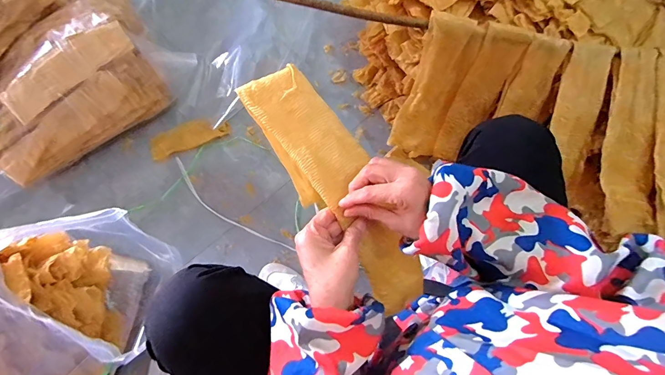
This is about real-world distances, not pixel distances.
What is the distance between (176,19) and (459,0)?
767mm

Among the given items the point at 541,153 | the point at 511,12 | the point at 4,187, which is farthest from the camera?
the point at 4,187

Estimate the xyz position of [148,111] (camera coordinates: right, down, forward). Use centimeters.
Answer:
(-43.0, -17.7, 78.4)

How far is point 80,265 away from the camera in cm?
58.0

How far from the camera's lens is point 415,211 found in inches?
13.05

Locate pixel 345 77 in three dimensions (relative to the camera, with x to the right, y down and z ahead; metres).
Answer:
(0.036, -0.303, 0.926)

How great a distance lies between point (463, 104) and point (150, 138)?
0.75 m

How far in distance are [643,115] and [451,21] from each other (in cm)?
36.2

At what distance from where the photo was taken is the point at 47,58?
2.202 ft

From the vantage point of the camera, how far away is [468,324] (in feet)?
0.99

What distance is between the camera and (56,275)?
1.802 ft

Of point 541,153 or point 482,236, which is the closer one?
point 482,236

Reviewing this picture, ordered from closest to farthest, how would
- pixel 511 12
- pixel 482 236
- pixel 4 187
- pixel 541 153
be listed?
1. pixel 482 236
2. pixel 541 153
3. pixel 511 12
4. pixel 4 187

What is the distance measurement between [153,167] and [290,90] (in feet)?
1.98

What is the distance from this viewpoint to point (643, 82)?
57.6 centimetres

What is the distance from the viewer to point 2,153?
0.69 m

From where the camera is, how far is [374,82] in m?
0.91

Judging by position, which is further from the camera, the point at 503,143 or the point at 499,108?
the point at 499,108

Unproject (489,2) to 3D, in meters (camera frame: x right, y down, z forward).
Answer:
(0.313, -0.369, 0.671)

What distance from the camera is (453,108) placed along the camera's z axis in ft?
2.36

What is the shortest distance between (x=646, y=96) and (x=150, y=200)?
1.03 metres

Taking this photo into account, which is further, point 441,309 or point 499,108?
point 499,108

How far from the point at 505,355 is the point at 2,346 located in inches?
24.22
